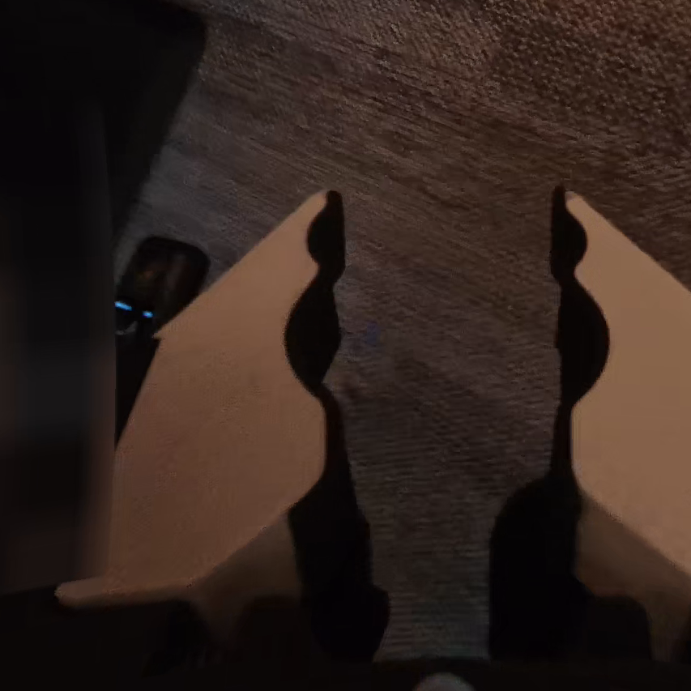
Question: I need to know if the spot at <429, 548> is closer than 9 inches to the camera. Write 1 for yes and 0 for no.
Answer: 0

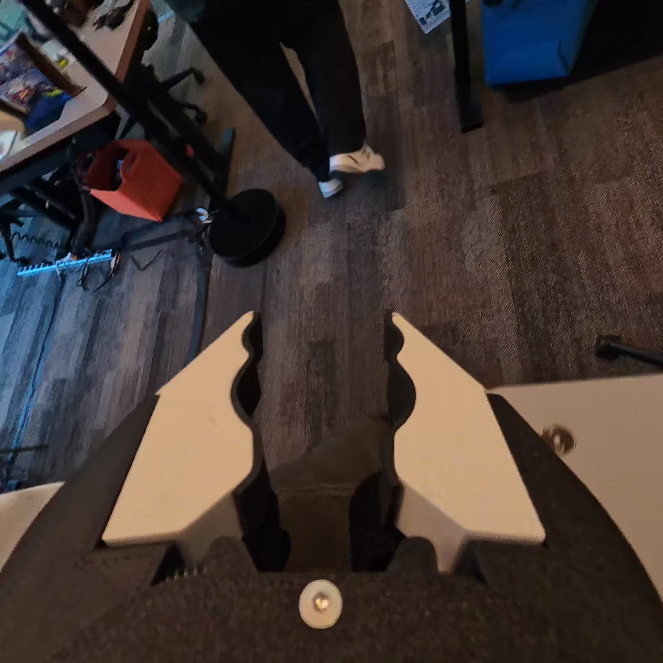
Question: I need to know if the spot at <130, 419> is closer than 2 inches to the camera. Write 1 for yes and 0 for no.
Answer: 0

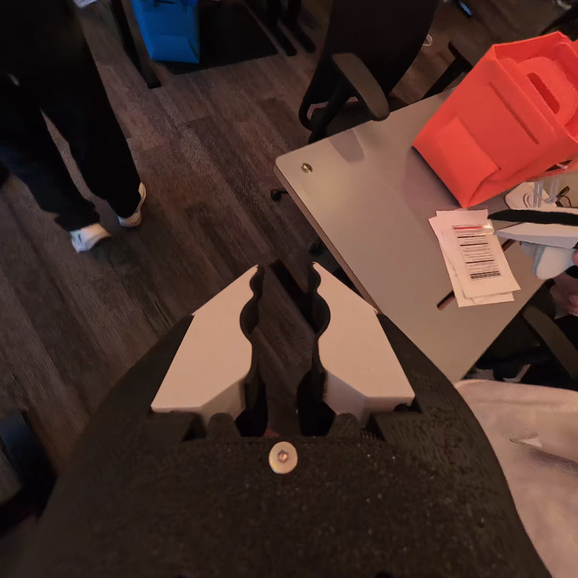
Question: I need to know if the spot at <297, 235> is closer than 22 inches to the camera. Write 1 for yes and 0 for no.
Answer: 0

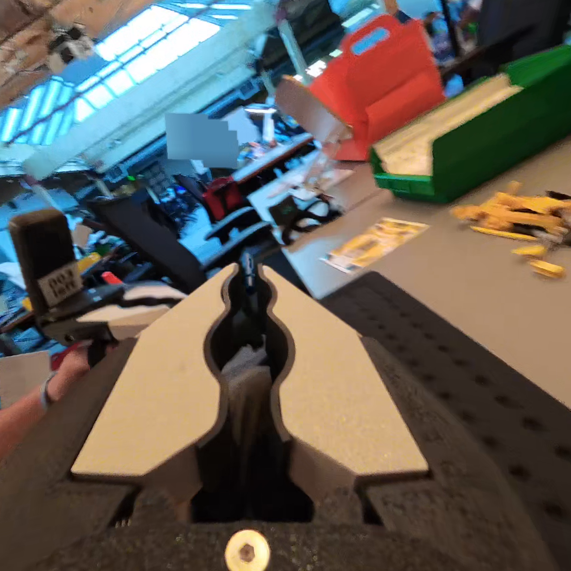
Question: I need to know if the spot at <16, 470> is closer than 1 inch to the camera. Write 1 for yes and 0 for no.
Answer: 0

